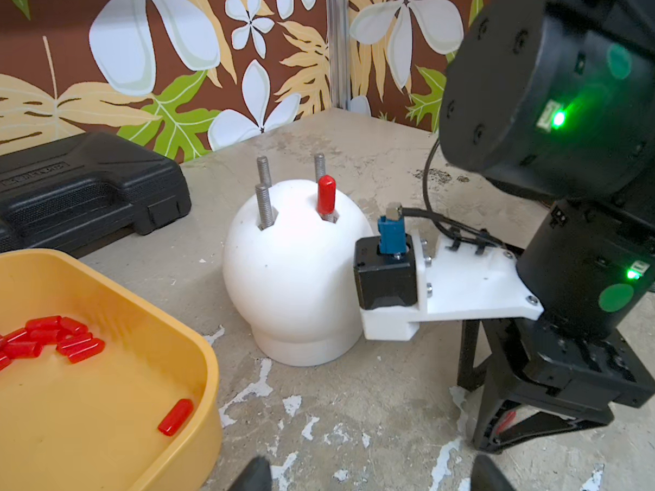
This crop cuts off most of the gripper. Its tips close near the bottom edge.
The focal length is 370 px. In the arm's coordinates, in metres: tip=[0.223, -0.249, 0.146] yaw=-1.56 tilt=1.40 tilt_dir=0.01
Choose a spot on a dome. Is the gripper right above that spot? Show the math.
Dome: pixel (292, 273)
Spot straight below the gripper: below the picture
Error right in the picture ≈ -0.052 m
Error up in the picture ≈ 0.145 m
Picture right, in the arm's axes = (cos(yaw), sin(yaw)) = (cos(-1.56), sin(-1.56)) = (0.011, -1.000)
Picture up, in the arm's axes = (-sin(yaw), cos(yaw)) = (1.000, 0.011)
Move = error right * picture right + error up * picture up = -0.052 * (0.011, -1.000) + 0.145 * (1.000, 0.011) = (0.144, 0.054) m
Goal = tip + move = (0.223, -0.249) + (0.144, 0.054) = (0.367, -0.195) m
Distance to move = sqrt(0.144^2 + 0.054^2) = 0.154 m
Lined up (within 0.02 m)? 0.154 >= 0.02, so no
